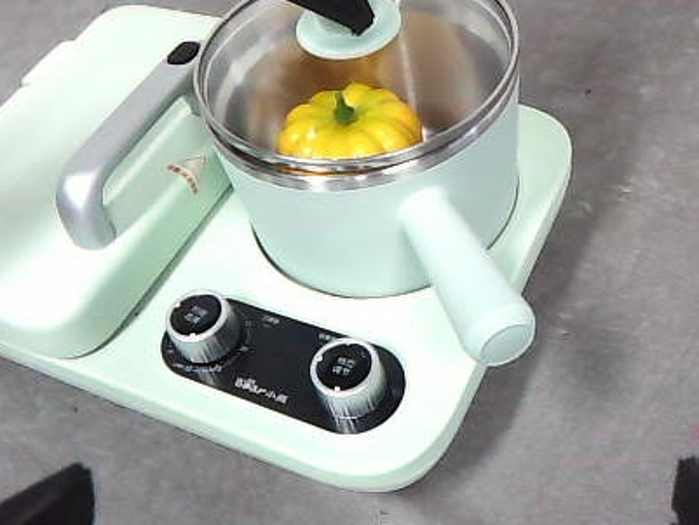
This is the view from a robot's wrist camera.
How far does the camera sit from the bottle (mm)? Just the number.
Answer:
not in this picture
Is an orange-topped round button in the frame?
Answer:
no
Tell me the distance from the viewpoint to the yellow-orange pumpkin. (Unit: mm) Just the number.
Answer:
416
